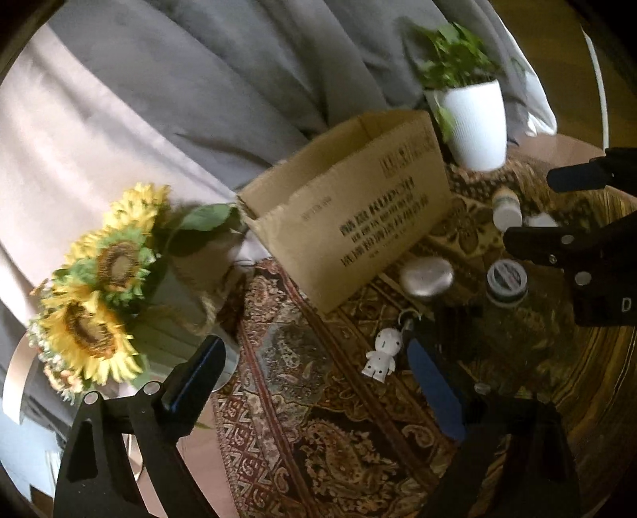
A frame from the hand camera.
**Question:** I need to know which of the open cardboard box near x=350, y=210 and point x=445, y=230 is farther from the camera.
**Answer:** Point x=445, y=230

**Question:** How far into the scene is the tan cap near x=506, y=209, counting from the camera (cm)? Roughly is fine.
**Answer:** 21 cm

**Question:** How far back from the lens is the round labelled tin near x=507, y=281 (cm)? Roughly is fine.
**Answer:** 18 cm

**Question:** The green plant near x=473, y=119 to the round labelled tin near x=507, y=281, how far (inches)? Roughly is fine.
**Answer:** 10 in

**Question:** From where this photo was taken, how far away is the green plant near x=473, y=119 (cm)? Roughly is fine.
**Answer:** 25 cm

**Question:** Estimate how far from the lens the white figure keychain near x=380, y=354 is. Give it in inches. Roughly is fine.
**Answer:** 8 in

